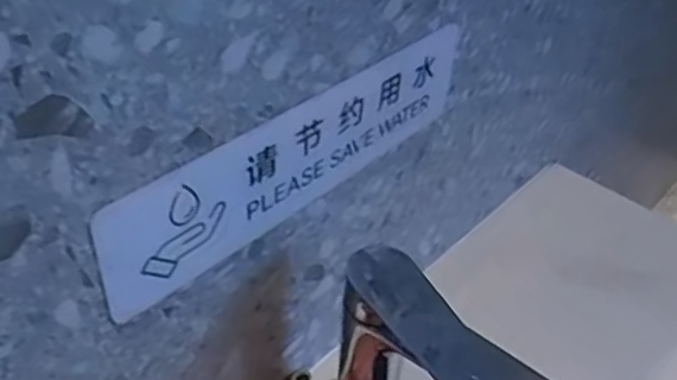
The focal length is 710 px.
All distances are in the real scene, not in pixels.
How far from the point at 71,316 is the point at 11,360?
1.30 inches

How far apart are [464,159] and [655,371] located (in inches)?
11.40

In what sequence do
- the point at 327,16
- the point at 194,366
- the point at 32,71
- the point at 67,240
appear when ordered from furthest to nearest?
the point at 194,366
the point at 327,16
the point at 67,240
the point at 32,71

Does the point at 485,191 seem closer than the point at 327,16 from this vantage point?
No

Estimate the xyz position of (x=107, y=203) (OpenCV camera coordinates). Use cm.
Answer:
(-10.9, 0.6, 33.3)

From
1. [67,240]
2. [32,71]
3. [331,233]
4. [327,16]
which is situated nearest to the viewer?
[32,71]

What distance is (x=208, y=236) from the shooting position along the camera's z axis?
39.9cm

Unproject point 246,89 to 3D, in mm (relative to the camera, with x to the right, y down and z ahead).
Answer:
(-48, -52, 366)

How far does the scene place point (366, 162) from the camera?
496mm

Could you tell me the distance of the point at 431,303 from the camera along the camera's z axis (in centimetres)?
42.1

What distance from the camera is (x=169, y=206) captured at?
36.4 centimetres

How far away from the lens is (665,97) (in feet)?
5.308

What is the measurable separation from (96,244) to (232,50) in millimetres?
114

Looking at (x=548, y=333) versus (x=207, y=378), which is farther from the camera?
(x=548, y=333)

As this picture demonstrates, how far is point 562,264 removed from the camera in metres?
0.730

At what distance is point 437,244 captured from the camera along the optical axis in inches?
26.81

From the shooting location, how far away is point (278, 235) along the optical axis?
0.462 m

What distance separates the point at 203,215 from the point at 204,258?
3.3 cm

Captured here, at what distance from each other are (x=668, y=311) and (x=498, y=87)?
289mm

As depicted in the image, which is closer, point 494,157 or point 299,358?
point 299,358

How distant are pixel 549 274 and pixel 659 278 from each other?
0.105m

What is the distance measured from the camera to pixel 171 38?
31.4cm

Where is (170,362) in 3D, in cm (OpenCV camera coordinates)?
(-10.4, 10.7, 43.7)
